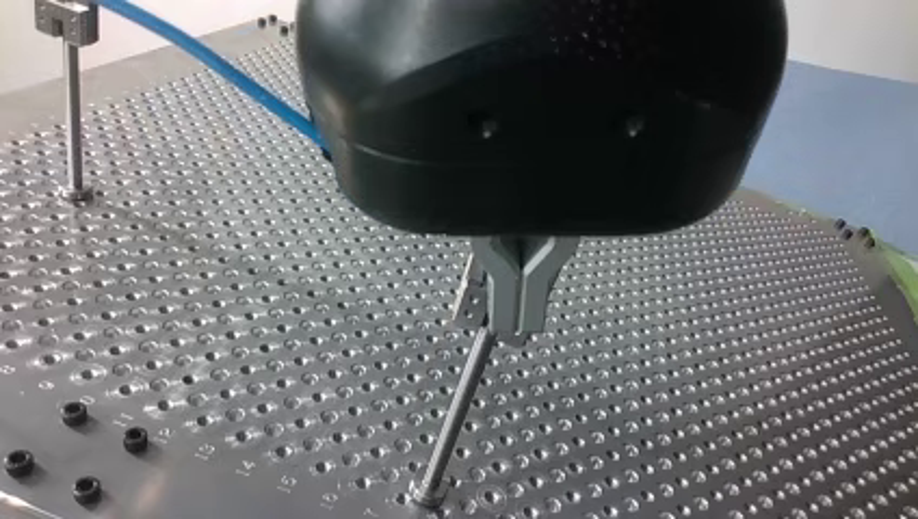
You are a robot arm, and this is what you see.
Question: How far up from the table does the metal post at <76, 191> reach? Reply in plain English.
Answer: It stands 0.097 m high.

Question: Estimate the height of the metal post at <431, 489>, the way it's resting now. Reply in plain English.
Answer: It stands 0.100 m high.

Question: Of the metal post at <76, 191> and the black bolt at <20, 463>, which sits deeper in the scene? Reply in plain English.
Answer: The metal post, it's more distant.

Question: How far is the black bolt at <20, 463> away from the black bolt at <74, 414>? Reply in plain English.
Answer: 0.028 m

